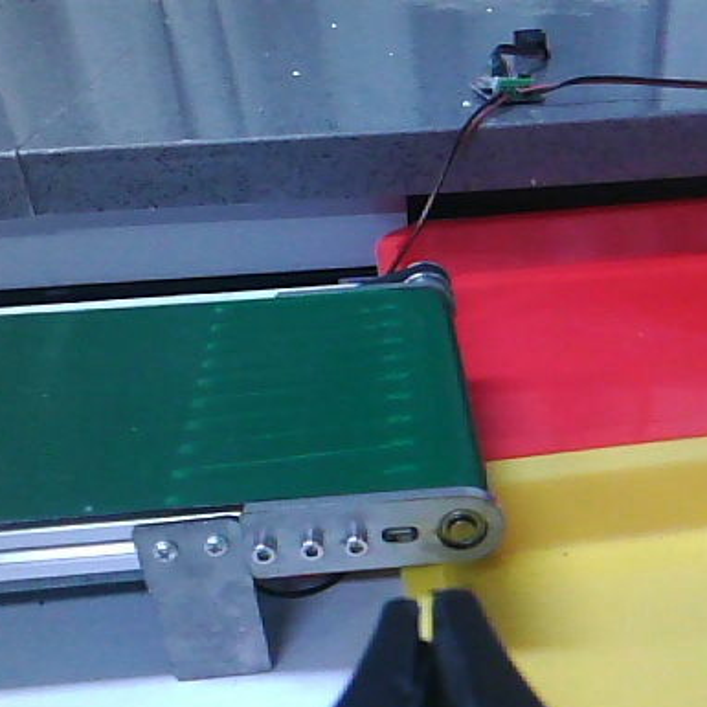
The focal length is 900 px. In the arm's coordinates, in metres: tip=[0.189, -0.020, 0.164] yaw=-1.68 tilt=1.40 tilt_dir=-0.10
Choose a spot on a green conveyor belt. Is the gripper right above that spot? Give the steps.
Green conveyor belt: at (13, 417)
Spot straight below the gripper: below the image
Error right in the image ≈ -0.158 m
Error up in the image ≈ 0.198 m
Image right, in the arm's axes = (cos(yaw), sin(yaw)) = (cos(-1.68), sin(-1.68)) = (-0.109, -0.994)
Image up, in the arm's axes = (-sin(yaw), cos(yaw)) = (0.994, -0.109)
Move = error right × image right + error up × image up = -0.158 × (-0.109, -0.994) + 0.198 × (0.994, -0.109) = (0.214, 0.135) m
New position = tip + move = (0.189, -0.020) + (0.214, 0.135) = (0.403, 0.115) m
Length of the move = √(0.214² + 0.135²) = 0.253 m
Lined up (within 0.02 m)? 0.253 ≥ 0.02, so no
